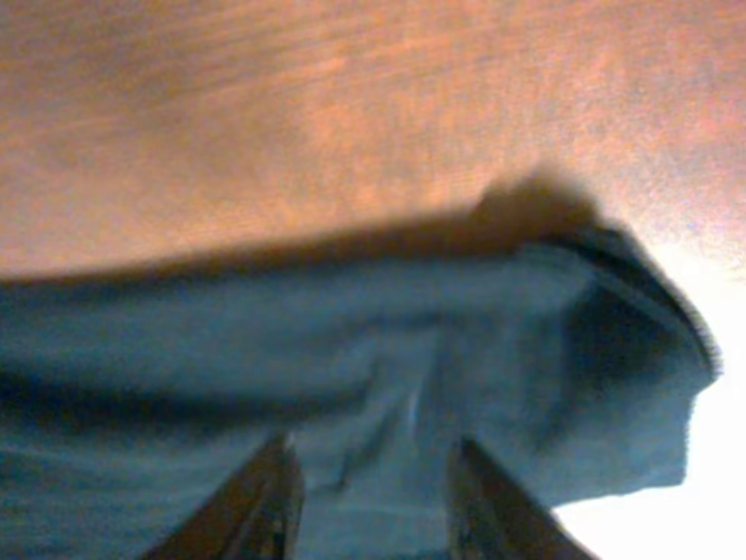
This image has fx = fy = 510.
The side-to-side move that centers the gripper on the dark fabric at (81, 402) is 115 millimeters left.
Depth-wise, along the approach, the dark fabric lies in front of the fingers by 87 millimeters.
